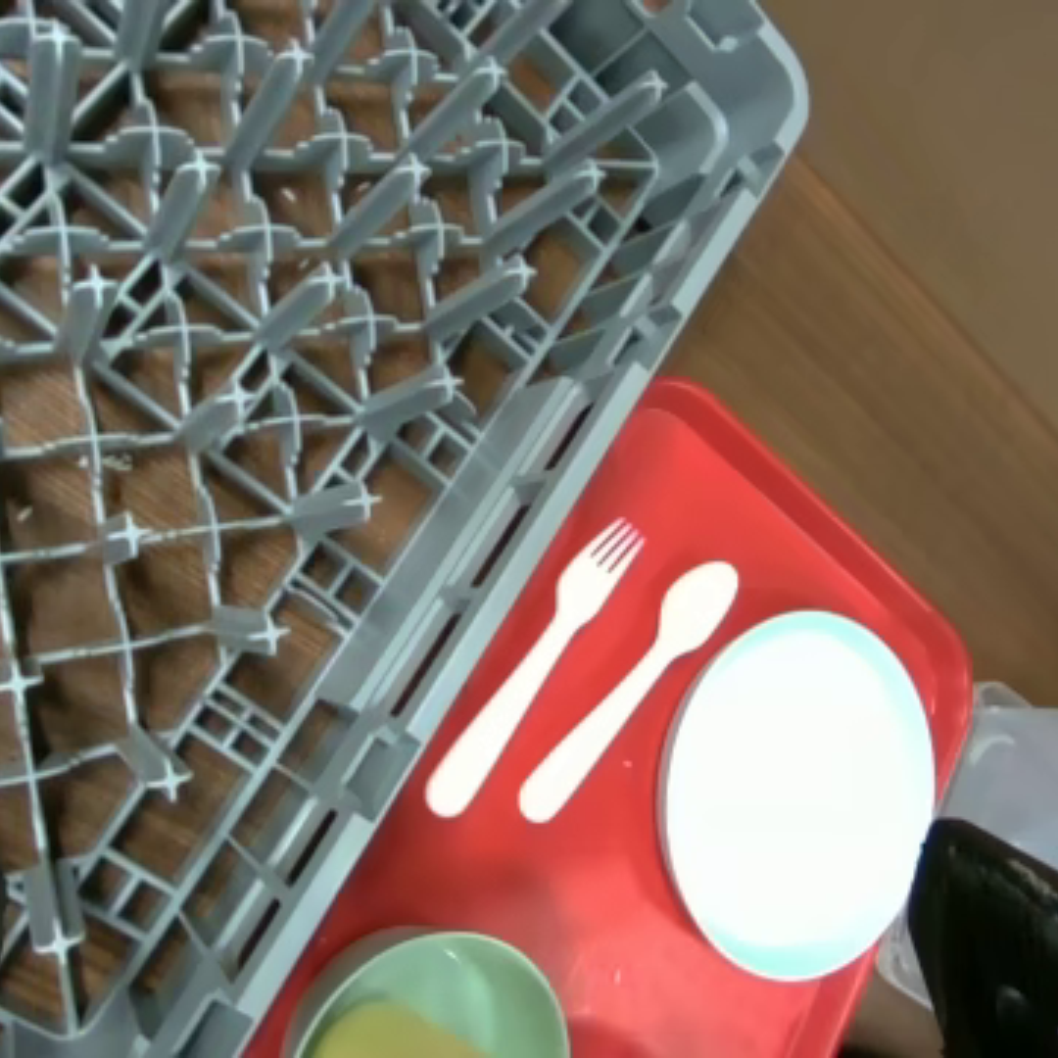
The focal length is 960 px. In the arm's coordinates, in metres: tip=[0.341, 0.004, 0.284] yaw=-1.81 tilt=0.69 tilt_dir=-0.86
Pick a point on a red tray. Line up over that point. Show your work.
Red tray: pixel (556, 886)
Spot straight below the gripper: (118, 681)
Error right in the picture: about 0.196 m
Error up in the picture: about -0.097 m
Picture right, in the arm's axes = (cos(yaw), sin(yaw)) = (cos(-1.81), sin(-1.81)) = (-0.237, -0.972)
Picture up, in the arm's axes = (-sin(yaw), cos(yaw)) = (0.972, -0.237)
Move = error right * picture right + error up * picture up = 0.196 * (-0.237, -0.972) + (-0.097) * (0.972, -0.237) = (-0.141, -0.168) m
Target = tip + move = (0.341, 0.004) + (-0.141, -0.168) = (0.200, -0.164) m
Length of the move = sqrt((-0.141)^2 + (-0.168)^2) = 0.219 m
Lined up already (within 0.02 m)? 0.219 >= 0.02, so no
